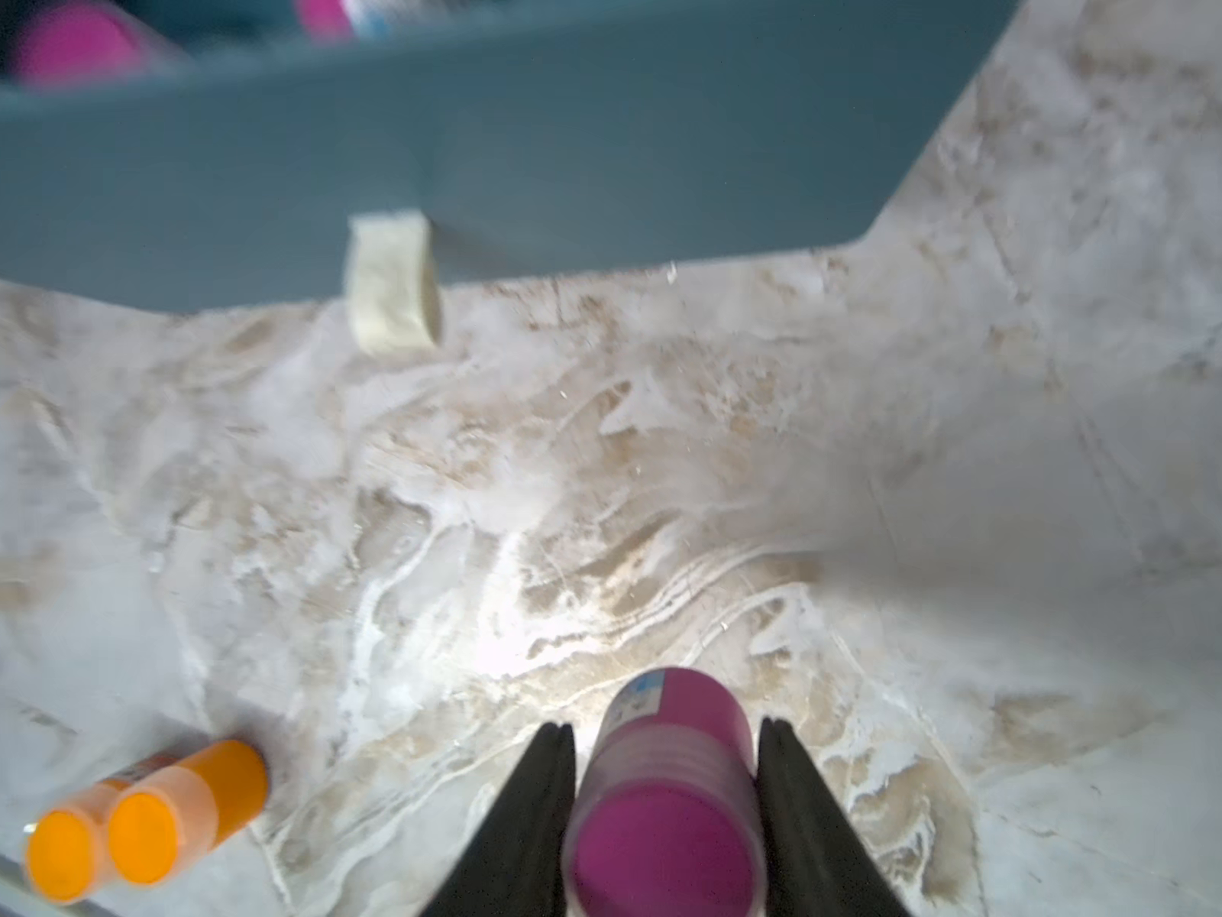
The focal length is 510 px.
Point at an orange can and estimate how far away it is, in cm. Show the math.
Location: (196, 800)
Edges: (161, 769), (211, 850)
Size in pixels = sqrt((211 - 161)**2 + (850 - 769)**2) = 95 px
Actual size ~ 3.3 cm
Depth = focal length * actual size / size in pixels = 510 * 3.3 / 95 = 17.7 cm
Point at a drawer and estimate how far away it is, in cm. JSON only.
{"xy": [135, 212], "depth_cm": 8.9}
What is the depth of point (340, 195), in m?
0.086
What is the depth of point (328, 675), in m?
0.208
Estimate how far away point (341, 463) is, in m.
0.211
